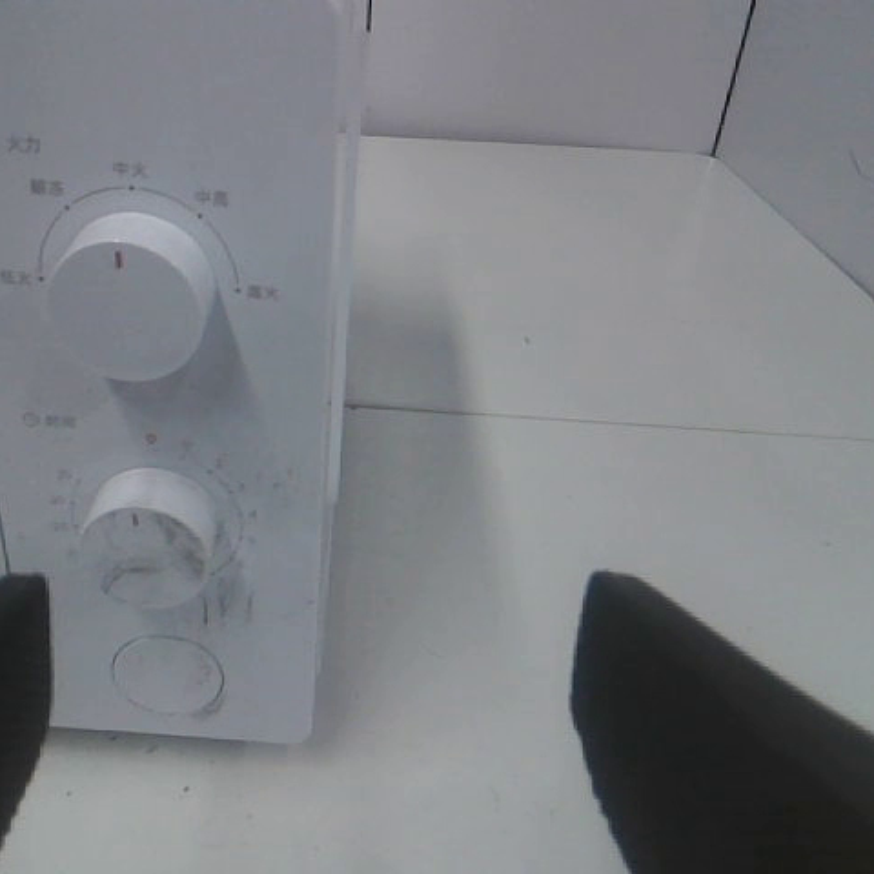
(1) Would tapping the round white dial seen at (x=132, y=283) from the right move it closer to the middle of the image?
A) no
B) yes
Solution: A)
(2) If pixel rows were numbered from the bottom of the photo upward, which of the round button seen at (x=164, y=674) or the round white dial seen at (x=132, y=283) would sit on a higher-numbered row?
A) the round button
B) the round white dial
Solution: B)
